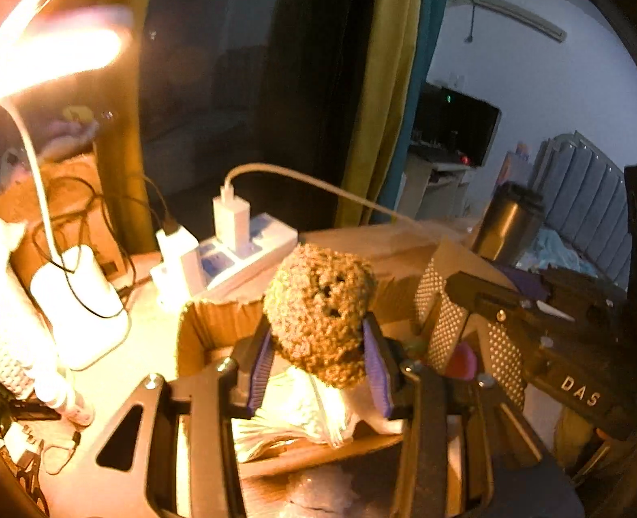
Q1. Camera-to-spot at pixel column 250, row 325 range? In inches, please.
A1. ~7.9 inches

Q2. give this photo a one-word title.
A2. grasp

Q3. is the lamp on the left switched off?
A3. no, it's shining brightly.

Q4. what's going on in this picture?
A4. a gripper is holding a fuzzy brown ball-shaped object above an open cardboard box on a cluttered, lamp-lit surface, with a bed and a screen in the background.

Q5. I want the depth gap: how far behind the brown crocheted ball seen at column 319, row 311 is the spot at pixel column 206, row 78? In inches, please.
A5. ~14.0 inches

